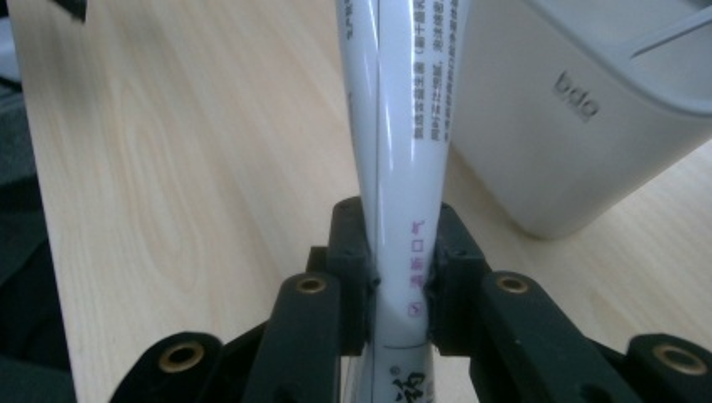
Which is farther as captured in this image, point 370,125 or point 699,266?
point 699,266

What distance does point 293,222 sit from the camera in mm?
218

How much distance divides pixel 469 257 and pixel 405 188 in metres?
0.02

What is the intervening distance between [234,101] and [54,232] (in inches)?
5.38

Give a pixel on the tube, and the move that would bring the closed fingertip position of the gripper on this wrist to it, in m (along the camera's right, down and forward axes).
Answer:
(402, 133), offset (0.001, -0.022, -0.039)

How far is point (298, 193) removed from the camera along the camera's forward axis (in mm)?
227

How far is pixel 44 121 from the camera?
25.1cm

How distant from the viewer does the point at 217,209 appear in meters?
0.22

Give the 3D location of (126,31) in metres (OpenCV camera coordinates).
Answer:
(-0.186, -0.140, 0.295)

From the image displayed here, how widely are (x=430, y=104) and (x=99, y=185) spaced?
23.5 centimetres

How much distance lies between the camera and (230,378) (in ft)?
0.20

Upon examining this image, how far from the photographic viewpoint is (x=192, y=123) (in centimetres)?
25.2

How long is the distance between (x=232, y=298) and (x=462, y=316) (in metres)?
0.15

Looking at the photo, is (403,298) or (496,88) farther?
(496,88)

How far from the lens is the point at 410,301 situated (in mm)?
82

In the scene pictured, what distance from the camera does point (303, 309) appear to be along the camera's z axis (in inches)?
2.50

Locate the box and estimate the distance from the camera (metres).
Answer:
[563,108], 0.147 metres

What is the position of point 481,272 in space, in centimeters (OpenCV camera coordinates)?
(2.7, 1.5, 7.6)

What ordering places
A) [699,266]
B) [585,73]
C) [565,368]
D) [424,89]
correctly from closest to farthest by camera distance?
[565,368] < [424,89] < [585,73] < [699,266]
